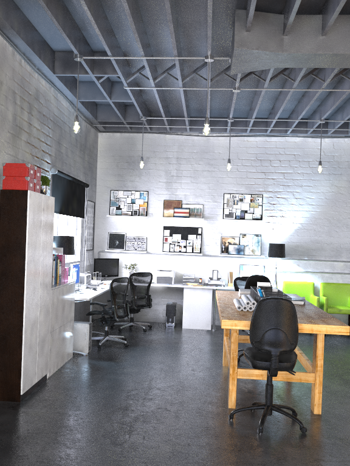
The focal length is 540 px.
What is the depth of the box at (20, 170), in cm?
529.8
